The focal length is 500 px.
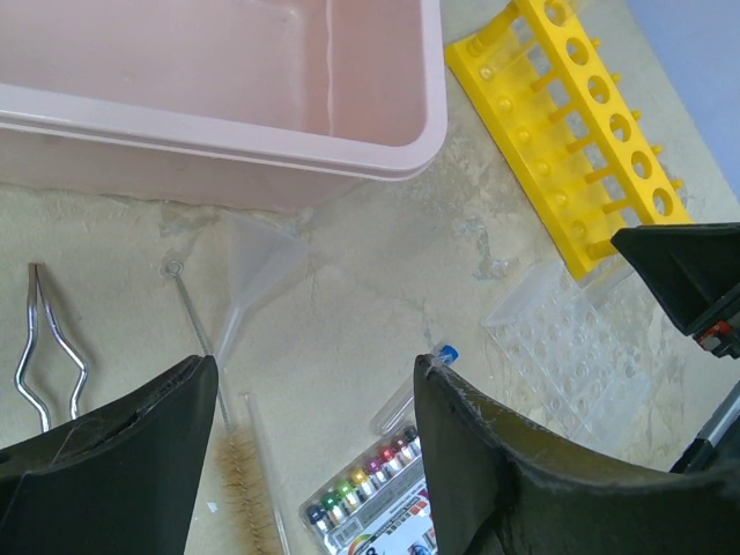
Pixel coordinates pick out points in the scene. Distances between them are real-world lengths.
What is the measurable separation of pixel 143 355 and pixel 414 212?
221 mm

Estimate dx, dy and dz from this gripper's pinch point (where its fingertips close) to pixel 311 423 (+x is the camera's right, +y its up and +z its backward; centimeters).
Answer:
(-2.2, -7.0, -17.9)

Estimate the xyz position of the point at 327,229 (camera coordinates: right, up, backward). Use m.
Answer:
(-0.031, 0.034, -0.357)

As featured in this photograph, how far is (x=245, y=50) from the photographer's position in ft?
1.149

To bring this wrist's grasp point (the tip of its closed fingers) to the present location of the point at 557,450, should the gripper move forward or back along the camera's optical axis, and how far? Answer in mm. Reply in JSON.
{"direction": "back", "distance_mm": 67}

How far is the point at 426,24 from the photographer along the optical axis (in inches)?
9.40

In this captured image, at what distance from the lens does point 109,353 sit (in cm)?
28.2

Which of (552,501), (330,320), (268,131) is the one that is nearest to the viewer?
(552,501)

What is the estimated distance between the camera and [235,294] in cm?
32.0

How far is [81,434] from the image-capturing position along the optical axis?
8.1 cm

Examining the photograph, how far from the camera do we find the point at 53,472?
6.2cm

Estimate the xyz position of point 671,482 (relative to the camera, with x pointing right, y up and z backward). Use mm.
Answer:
(25, -17, -42)

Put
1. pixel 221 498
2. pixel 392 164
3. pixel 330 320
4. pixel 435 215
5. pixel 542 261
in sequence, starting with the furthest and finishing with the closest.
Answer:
pixel 542 261
pixel 435 215
pixel 330 320
pixel 221 498
pixel 392 164

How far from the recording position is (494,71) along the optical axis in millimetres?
435

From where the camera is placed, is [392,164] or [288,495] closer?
[392,164]

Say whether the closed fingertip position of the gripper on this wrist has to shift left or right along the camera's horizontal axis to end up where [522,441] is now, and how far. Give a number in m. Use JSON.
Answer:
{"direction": "right", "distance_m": 0.042}

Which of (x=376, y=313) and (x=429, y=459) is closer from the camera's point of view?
(x=429, y=459)

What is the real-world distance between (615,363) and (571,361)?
5.3 cm

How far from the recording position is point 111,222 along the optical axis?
295 mm

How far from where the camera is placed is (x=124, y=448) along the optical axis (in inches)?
3.20

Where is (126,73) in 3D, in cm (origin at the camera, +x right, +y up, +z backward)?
(-15.8, 13.2, -31.2)

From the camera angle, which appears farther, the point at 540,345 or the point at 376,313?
the point at 540,345

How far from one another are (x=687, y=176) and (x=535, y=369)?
12.10 inches

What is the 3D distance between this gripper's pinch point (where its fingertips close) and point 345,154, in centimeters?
9.8

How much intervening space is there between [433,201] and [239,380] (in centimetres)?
20.4

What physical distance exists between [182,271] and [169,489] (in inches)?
8.83

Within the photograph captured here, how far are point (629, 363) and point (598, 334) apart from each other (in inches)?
1.73
